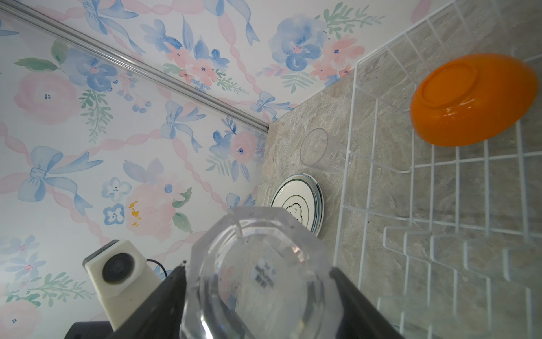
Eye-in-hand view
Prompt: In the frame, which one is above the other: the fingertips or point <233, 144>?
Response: In the frame, point <233, 144> is above the fingertips.

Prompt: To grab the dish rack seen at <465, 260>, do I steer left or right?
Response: I'd say right.

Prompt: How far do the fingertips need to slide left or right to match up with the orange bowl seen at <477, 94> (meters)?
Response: From here, 0.26 meters right.

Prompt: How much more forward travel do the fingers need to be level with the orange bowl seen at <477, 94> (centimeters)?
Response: Close to 17 centimeters.

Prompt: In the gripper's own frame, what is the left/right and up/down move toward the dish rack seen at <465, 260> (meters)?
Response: It's 0.26 meters right and 0.11 meters down in the gripper's frame.

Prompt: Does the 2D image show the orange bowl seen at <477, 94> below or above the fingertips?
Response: The orange bowl seen at <477, 94> appears above the fingertips in the 2D image.

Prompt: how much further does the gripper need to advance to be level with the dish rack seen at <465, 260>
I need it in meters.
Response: Something like 0.10 meters.

